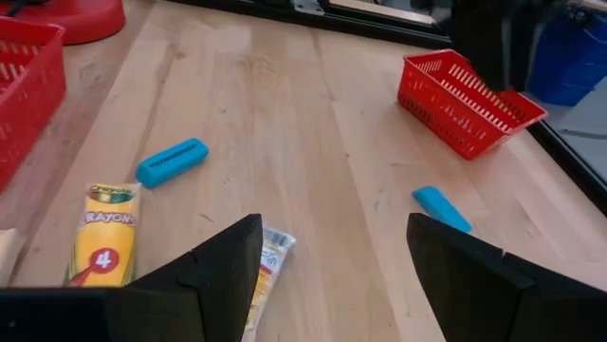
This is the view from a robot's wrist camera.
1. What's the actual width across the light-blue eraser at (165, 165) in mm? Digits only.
23
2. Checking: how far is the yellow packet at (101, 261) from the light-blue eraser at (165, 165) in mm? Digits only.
88
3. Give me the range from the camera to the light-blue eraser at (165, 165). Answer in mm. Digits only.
241
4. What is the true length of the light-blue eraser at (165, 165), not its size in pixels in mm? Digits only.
58
